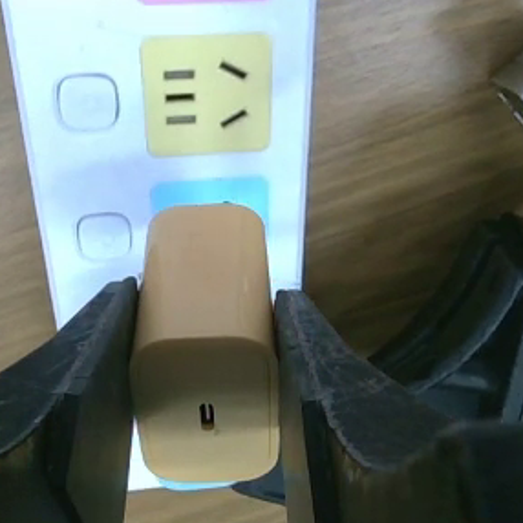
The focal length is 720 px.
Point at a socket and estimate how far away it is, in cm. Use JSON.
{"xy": [205, 83], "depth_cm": 18.8}
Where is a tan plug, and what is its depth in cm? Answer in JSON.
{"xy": [205, 357], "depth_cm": 12.9}
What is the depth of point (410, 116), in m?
0.235
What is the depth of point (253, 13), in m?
0.180
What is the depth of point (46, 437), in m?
0.080
